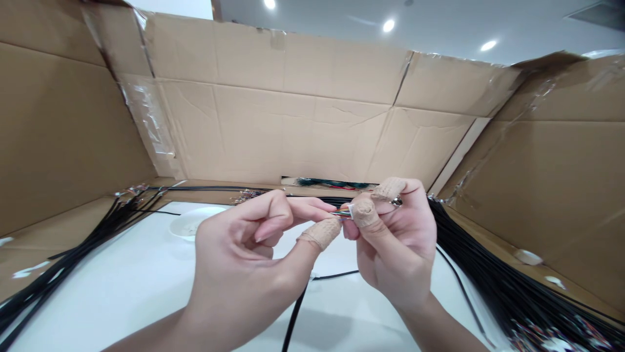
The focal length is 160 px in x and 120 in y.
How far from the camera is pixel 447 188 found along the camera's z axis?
0.695 meters

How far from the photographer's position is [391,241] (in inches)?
4.00

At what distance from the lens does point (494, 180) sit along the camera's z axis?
55.2cm

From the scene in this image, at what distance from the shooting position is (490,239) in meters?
0.487

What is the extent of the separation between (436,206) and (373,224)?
2.001 feet

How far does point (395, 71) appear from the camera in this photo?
0.463 m

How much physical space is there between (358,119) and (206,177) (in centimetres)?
66.2

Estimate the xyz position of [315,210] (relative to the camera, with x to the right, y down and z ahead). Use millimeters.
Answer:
(-2, 35, 115)

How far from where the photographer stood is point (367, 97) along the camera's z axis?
49.9 cm

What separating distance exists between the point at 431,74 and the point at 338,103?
29.5 cm

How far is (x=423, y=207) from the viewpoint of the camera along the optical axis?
0.116 meters

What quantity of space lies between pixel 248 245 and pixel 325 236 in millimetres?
54

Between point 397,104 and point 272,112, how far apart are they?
0.413m

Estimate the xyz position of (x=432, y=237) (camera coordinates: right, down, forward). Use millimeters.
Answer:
(78, 58, 108)

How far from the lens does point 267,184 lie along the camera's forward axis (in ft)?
2.186

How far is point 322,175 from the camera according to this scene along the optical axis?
2.151 ft

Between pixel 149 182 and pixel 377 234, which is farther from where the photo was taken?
pixel 149 182

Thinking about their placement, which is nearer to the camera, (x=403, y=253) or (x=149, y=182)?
(x=403, y=253)

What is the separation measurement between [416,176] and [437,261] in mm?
417

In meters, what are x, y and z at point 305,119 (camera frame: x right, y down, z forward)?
(-0.041, -0.246, 0.533)
